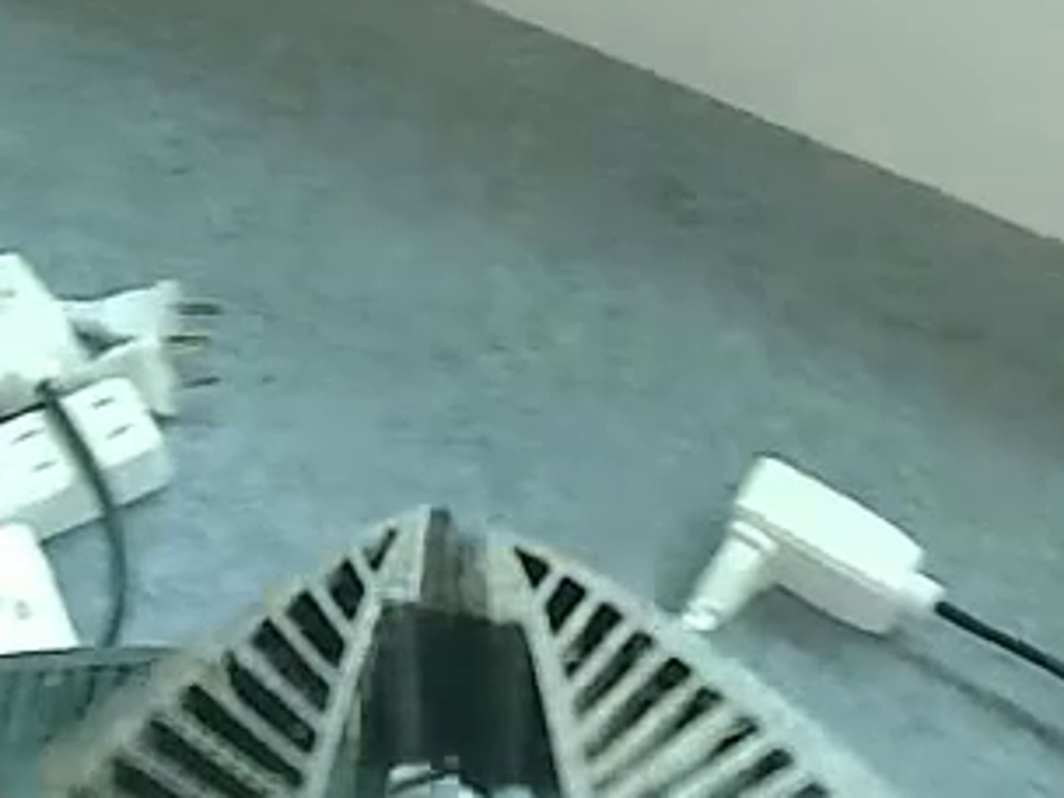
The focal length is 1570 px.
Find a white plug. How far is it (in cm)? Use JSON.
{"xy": [803, 537], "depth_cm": 40.3}
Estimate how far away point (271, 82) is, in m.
0.54
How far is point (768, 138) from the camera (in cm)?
55.2
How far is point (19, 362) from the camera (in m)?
0.42
